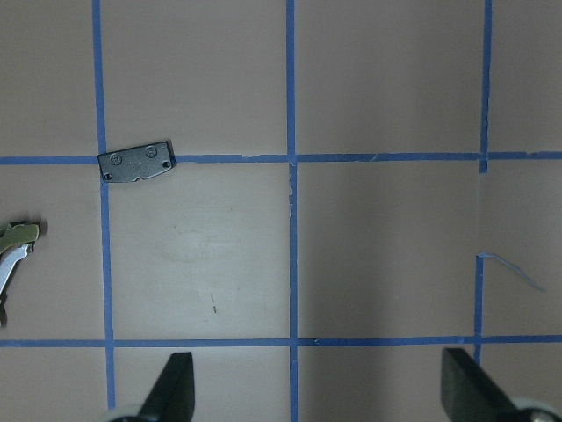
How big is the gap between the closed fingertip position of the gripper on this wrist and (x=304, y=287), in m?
0.370

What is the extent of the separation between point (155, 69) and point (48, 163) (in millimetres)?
180

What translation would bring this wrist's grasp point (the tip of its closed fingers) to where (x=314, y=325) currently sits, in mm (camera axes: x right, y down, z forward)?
(29, 90, 372)

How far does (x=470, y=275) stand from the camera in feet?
1.729

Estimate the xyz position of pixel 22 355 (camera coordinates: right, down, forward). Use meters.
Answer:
(-0.344, 0.189, 0.535)

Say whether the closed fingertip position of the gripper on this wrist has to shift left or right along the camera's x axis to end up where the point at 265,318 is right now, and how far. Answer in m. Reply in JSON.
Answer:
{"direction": "left", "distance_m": 0.036}

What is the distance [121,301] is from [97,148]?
0.655ft

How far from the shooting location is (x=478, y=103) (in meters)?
0.510

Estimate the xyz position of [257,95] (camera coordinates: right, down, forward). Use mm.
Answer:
(-32, -147, 509)

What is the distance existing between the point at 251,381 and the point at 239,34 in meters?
0.445

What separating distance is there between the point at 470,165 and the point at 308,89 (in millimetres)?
226

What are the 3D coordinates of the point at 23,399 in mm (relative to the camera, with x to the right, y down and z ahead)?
(-347, 249, 540)

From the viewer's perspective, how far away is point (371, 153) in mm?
515

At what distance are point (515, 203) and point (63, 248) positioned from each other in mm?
583

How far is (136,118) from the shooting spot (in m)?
0.511

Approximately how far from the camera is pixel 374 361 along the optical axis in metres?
0.536

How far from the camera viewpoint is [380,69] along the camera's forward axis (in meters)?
0.507

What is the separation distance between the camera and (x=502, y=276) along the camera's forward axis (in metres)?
0.527

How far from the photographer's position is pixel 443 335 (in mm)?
533

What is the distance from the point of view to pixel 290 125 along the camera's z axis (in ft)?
1.680

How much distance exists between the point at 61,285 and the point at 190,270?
0.169 m

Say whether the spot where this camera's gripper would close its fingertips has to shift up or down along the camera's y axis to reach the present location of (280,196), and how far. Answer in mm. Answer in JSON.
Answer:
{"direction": "up", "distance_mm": 78}
